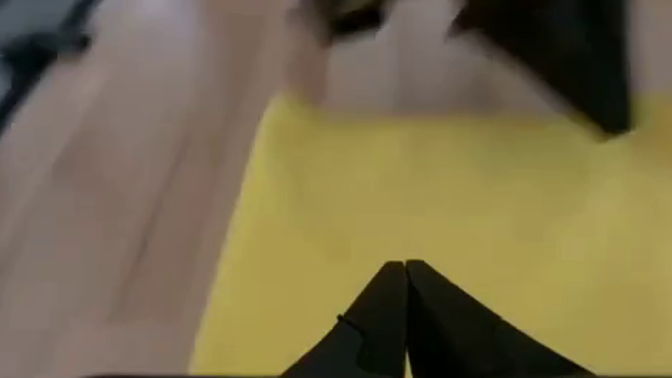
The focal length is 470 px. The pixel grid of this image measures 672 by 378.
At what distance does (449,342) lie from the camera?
6.7cm

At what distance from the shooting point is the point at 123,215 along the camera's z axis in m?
0.216

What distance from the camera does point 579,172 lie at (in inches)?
7.99

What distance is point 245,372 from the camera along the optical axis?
16.9cm

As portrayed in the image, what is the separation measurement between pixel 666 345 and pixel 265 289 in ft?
0.478

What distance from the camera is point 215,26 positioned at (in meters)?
0.307

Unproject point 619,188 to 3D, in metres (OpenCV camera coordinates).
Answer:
(0.123, 0.000, 0.195)

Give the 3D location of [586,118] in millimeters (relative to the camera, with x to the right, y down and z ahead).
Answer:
(99, -28, 179)

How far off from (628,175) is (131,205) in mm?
225

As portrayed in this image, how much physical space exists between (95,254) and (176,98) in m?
0.101

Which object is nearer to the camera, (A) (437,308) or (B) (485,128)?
(A) (437,308)

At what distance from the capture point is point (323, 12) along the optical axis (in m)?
0.184

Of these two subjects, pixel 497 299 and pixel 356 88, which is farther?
pixel 356 88

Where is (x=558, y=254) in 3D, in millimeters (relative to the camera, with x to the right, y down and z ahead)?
(88, 26, 179)

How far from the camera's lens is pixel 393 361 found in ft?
0.197

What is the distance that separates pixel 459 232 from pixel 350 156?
0.064 meters

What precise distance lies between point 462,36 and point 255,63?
123mm

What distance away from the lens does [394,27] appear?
286 millimetres

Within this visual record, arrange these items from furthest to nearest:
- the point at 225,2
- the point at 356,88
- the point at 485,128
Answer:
the point at 225,2, the point at 356,88, the point at 485,128

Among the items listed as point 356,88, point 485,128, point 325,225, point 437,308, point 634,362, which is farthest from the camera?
point 356,88

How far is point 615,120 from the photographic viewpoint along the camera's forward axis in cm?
17.2

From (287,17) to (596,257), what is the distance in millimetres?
230

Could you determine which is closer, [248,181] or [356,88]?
[248,181]
